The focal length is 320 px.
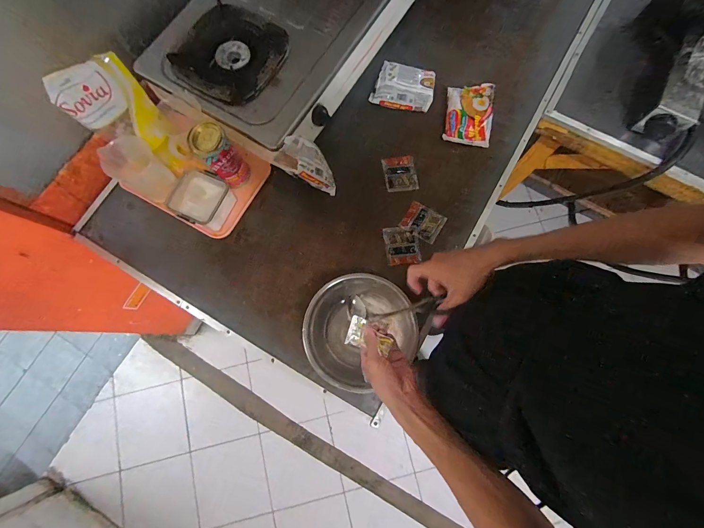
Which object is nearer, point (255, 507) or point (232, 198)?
point (232, 198)

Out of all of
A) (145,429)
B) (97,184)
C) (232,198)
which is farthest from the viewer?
(145,429)

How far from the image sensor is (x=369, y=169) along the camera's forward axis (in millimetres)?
746

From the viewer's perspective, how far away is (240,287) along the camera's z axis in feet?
2.226

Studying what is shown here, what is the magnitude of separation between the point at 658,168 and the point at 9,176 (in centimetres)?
143.2

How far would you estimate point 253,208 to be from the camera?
0.725m

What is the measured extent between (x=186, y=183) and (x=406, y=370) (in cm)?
58.0

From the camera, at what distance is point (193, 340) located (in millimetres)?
1475

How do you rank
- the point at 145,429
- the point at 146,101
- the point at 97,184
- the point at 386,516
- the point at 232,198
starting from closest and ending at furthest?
the point at 146,101
the point at 232,198
the point at 97,184
the point at 386,516
the point at 145,429

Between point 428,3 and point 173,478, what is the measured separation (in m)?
1.938

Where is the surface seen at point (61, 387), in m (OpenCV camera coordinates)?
(-1.365, 0.578, 1.491)

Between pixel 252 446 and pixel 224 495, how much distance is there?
0.684ft

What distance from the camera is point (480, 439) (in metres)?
0.550

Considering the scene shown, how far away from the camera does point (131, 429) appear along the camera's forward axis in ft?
4.649

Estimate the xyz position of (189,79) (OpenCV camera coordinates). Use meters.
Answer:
(-0.340, -0.386, 0.662)

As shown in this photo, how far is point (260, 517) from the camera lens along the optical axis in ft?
4.267

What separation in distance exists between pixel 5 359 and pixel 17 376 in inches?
4.46

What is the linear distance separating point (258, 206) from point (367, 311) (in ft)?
1.130

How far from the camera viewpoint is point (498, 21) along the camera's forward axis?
932 millimetres

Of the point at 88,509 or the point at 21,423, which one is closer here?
the point at 88,509

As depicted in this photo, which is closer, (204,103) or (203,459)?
(204,103)

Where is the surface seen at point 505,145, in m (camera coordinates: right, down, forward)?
(0.359, -0.278, 0.743)

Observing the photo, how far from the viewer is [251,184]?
2.414 feet
